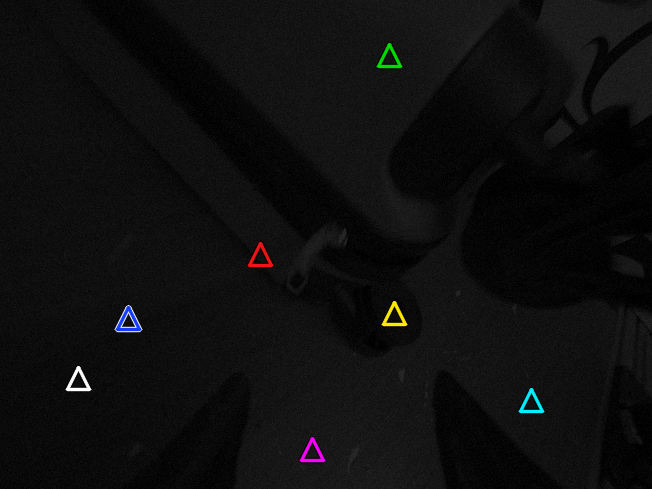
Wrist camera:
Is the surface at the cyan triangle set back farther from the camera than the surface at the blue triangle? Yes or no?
yes
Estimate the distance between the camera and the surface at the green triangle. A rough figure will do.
10 cm
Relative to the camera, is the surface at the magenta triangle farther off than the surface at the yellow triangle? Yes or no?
no
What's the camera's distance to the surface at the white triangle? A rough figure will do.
16 cm
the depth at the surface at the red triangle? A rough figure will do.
22 cm
